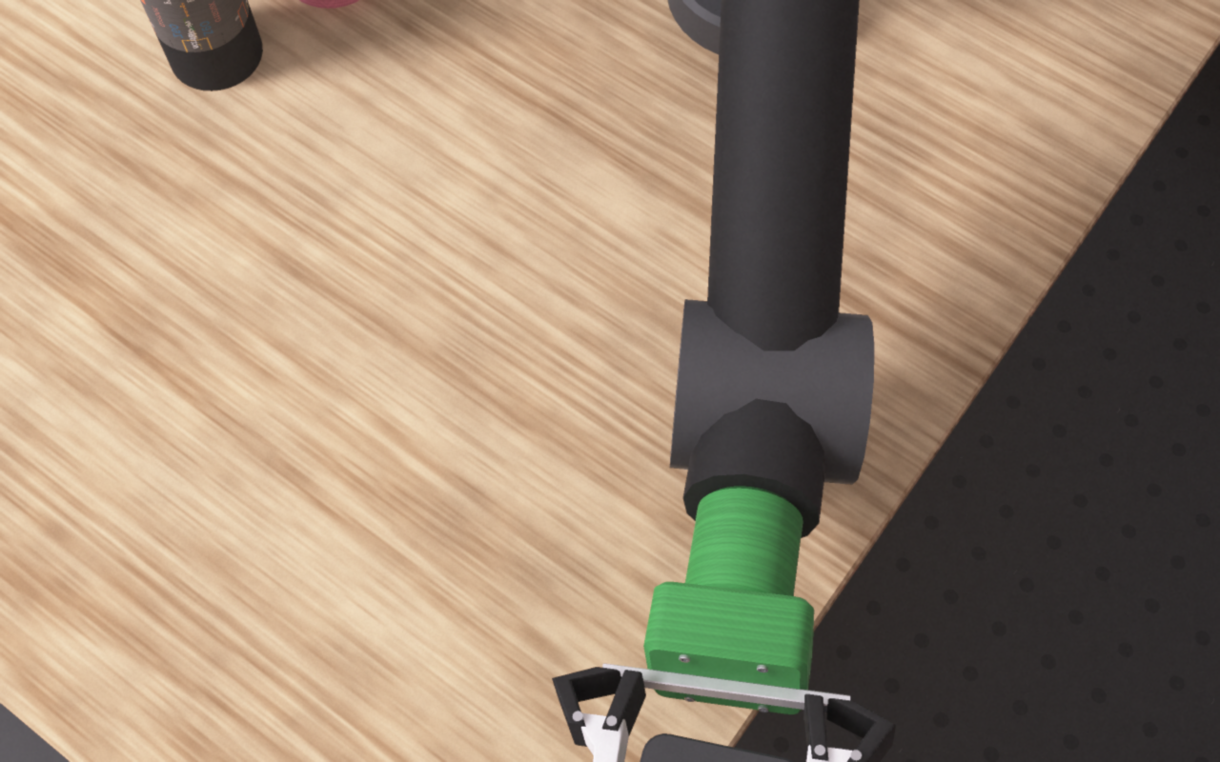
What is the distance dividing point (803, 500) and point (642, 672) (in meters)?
0.111

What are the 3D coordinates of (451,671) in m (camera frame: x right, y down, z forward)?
(-0.084, 0.153, 0.760)

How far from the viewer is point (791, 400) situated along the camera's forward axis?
68.8 cm

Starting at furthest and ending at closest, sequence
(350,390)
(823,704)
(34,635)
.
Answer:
(350,390), (34,635), (823,704)

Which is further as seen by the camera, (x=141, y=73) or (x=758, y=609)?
(x=141, y=73)

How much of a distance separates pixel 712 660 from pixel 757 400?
131 mm

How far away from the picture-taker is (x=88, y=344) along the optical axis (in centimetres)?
83.9

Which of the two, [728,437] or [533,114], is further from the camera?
[533,114]

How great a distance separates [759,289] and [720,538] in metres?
0.122

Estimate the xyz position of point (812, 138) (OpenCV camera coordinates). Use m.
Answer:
(0.095, -0.114, 0.675)

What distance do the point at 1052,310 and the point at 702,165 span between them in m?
0.780

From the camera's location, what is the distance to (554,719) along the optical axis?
750mm

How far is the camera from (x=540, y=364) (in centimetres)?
83.4

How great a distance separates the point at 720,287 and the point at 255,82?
1.243 feet

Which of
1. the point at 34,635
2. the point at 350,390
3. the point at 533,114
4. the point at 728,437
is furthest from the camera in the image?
the point at 533,114

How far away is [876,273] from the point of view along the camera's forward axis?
0.859m

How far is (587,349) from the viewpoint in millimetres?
838

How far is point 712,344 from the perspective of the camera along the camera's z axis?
0.695m

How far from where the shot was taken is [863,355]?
0.692 meters

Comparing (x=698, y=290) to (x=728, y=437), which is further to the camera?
(x=698, y=290)

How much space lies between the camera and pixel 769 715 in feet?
4.487

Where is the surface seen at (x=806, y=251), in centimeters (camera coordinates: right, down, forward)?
(9.4, -6.1, 68.6)

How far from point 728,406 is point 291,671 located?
27.5 centimetres
